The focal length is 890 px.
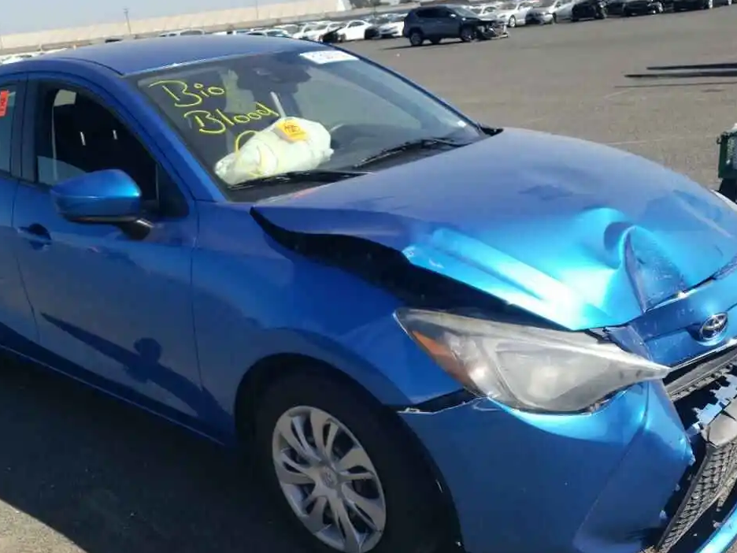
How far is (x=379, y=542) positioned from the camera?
2.74 m

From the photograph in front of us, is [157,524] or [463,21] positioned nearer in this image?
[157,524]

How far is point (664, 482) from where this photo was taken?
243cm

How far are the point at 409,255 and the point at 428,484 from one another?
67cm

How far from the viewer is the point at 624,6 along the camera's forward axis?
163ft

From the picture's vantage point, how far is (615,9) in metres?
50.6

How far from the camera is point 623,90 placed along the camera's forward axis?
15.6m

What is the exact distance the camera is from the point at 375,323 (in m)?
2.55

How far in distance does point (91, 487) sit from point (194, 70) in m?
1.81

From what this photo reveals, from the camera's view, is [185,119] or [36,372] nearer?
[185,119]

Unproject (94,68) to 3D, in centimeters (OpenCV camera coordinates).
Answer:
(-117, -88, 374)

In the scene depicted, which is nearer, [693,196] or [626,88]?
[693,196]

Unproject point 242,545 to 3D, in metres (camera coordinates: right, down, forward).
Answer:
(-0.45, 0.97, 3.19)

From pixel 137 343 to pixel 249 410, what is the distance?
0.60m

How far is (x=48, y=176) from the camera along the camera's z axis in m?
3.87

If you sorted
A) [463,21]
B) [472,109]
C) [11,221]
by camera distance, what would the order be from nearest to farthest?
[11,221] < [472,109] < [463,21]

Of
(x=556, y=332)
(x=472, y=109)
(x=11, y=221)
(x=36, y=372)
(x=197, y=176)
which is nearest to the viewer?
(x=556, y=332)

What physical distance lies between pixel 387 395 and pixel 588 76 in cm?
1764

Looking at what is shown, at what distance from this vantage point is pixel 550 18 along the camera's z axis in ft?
172

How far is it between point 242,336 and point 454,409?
0.83 metres

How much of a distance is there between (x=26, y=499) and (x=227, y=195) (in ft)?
5.24

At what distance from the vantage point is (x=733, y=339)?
2723 millimetres

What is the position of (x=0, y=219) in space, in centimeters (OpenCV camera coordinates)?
(-169, -26, 401)
